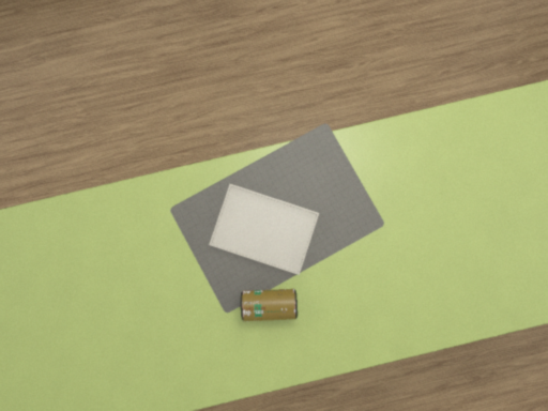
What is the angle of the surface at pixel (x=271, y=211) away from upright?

~90°.

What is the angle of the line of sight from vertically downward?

~4°.

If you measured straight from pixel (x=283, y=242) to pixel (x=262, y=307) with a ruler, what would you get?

~16 cm.

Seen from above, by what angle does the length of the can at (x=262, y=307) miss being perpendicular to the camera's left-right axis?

~87°.

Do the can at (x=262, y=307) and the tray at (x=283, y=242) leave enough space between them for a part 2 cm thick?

Yep.

